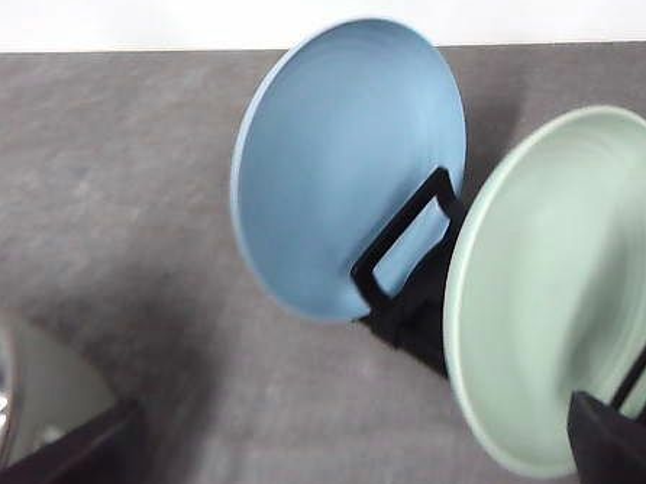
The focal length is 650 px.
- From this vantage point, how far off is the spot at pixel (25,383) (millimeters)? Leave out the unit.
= 390
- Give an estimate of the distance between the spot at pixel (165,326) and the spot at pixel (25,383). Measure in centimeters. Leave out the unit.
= 16.9
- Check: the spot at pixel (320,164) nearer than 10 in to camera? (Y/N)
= N.
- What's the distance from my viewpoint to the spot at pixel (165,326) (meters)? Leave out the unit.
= 0.553
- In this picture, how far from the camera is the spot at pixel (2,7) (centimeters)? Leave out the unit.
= 82.5
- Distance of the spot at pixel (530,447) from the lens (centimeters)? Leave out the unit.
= 35.5
